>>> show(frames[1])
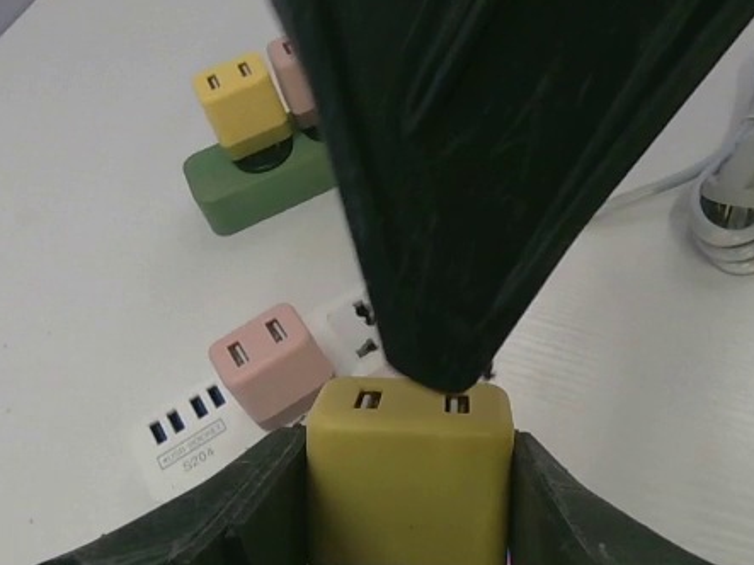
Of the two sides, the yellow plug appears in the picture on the left.
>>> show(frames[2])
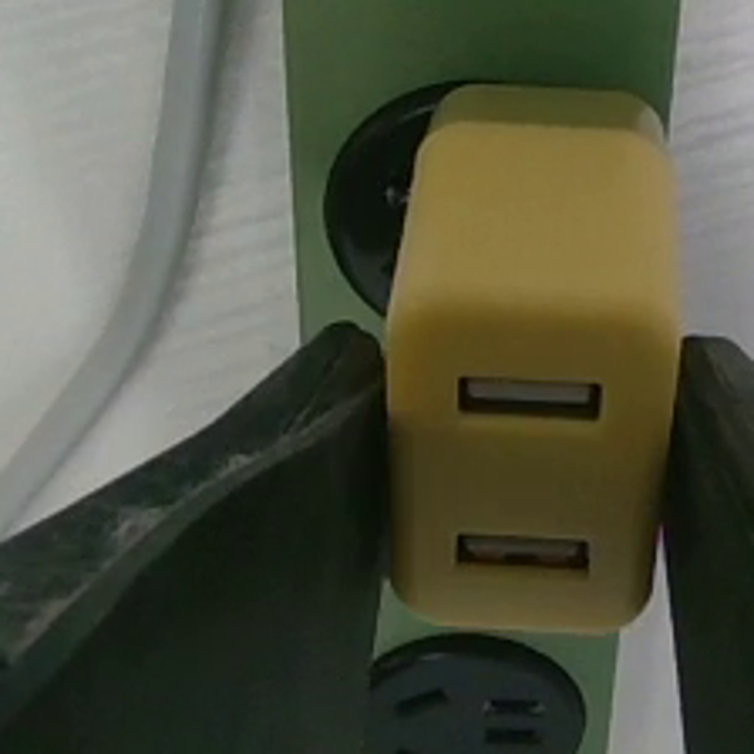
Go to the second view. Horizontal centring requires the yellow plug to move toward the left.
